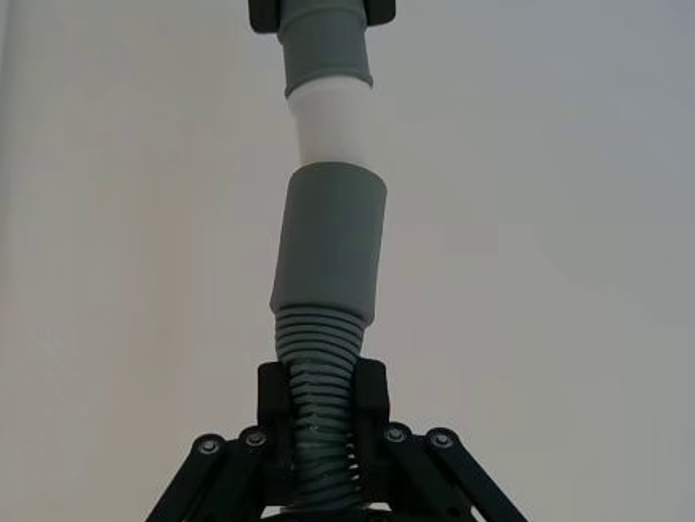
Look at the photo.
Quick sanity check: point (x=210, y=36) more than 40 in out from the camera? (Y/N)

N

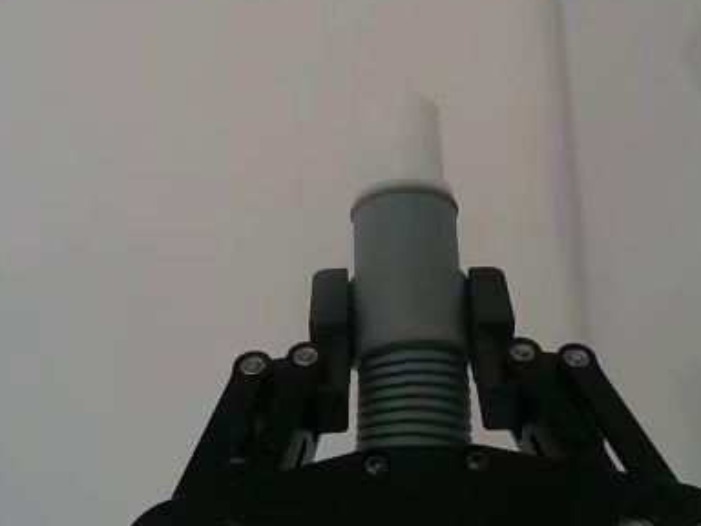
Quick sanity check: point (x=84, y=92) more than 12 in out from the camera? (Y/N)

Y

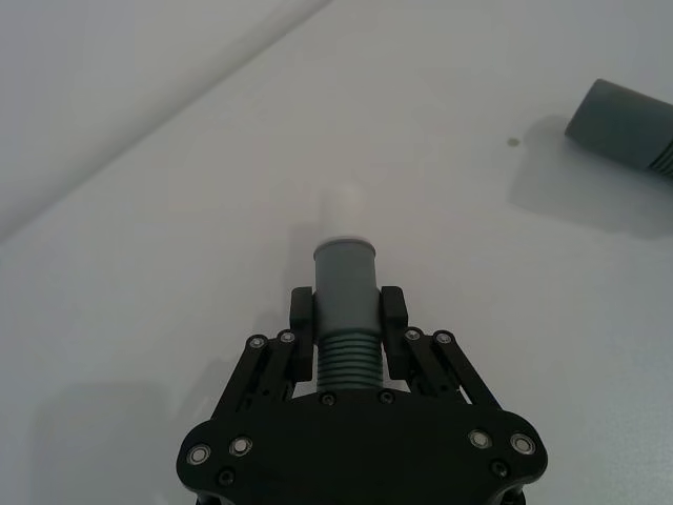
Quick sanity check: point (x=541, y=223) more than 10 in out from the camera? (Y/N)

N

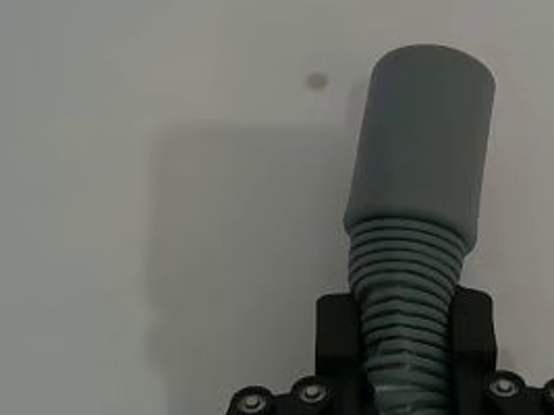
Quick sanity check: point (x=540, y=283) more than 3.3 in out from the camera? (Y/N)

Y

